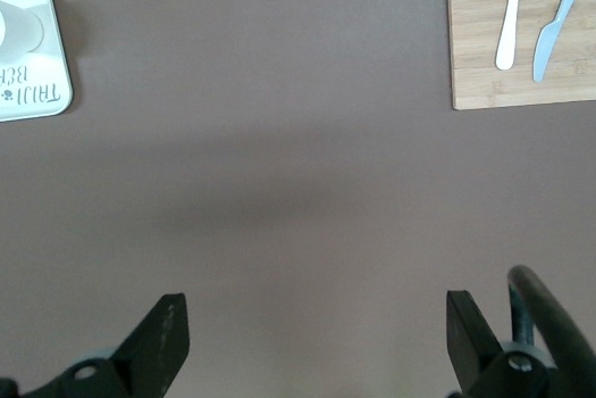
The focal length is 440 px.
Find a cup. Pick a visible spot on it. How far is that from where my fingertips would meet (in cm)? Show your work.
Where the fingertips would meet: pixel (316, 298), depth ≈ 16.4 cm
Cup: pixel (10, 31), depth ≈ 55.8 cm
Forward = object depth − fingertip depth = 55.8 − 16.4 = 39.4 cm
Right of the fingertips ≈ -41.8 cm
Down from the fingertips ≈ -19.7 cm
Distance = √(forward² + right² + down²) = √(39.4² + (-41.8)² + (-19.7)²) = 60.7 cm
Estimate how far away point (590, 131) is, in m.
0.600
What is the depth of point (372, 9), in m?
0.582
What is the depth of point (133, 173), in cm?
62.4
